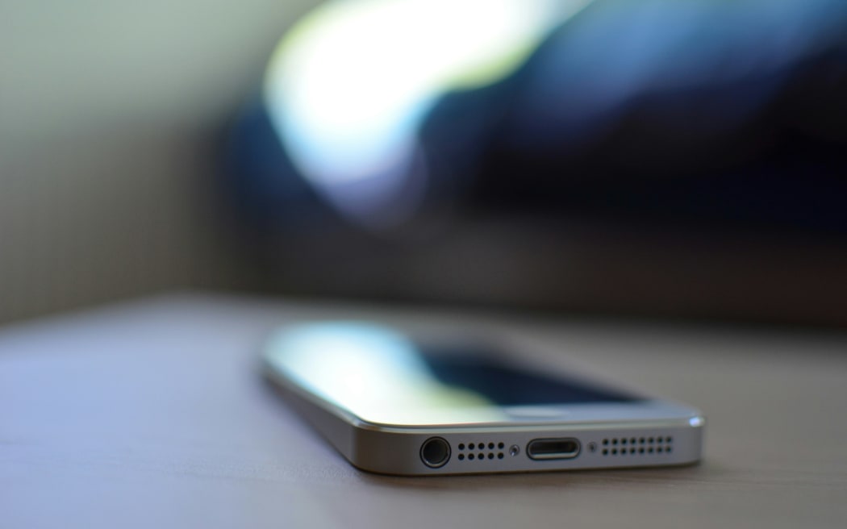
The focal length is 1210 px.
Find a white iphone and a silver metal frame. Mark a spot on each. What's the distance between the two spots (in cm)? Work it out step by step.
White iphone: pixel (467, 406), depth ≈ 21.0 cm
Silver metal frame: pixel (498, 442), depth ≈ 19.7 cm
Offset in the image plane ≈ 0.6 cm
Depth offset = 21.0 − 19.7 = 1.3 cm
Distance = √(offset in the image plane² + depth offset²) = √(0.6² + 1.3²) = 1.4 cm
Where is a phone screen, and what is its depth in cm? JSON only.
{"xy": [419, 376], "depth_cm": 24.6}
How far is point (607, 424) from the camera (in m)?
0.202
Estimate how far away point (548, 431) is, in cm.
19.9
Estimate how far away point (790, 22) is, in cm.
32.1
